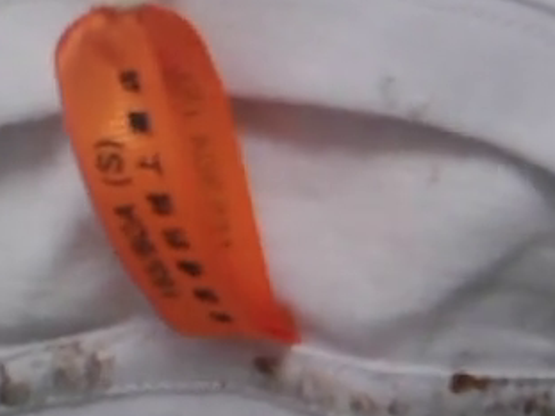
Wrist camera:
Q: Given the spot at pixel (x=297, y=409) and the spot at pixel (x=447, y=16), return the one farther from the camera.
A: The spot at pixel (x=297, y=409) is the more distant one.
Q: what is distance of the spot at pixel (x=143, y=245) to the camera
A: About 103mm from the camera.
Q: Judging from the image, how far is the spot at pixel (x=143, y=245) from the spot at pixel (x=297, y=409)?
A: That's roughly 37mm.
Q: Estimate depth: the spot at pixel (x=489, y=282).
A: It's roughly 118mm from the lens.
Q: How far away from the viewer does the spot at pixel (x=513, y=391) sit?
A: Depth: 124mm.
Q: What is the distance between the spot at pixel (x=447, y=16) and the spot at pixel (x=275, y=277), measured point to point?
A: Straight line: 40mm.
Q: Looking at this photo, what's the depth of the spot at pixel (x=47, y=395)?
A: About 125mm from the camera.
